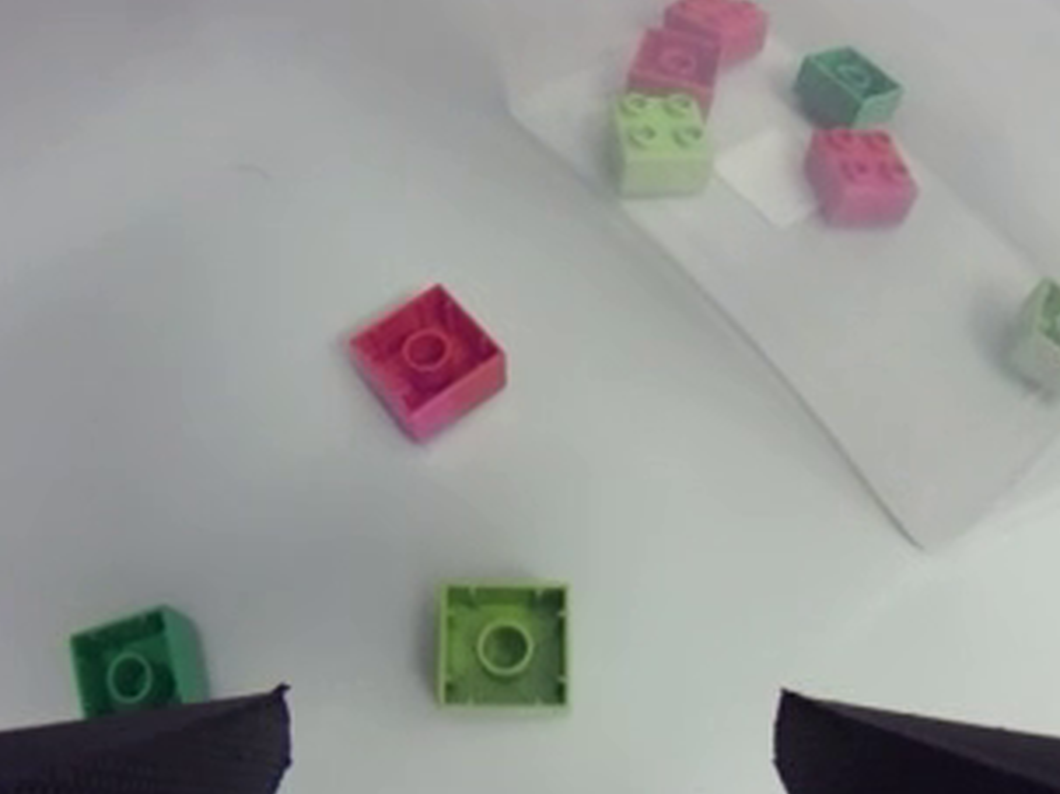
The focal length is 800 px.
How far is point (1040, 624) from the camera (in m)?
0.21
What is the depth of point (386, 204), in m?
0.26
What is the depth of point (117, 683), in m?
0.18
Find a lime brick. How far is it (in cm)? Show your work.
Pixel: (502, 645)
Opposite edges: (435, 645), (564, 645)
Span in the image = 564 - 435 = 129 px
True span ≈ 3.2 cm
Depth = focal length · true span / span in the image = 800 · 3.2 / 129 = 19.8 cm
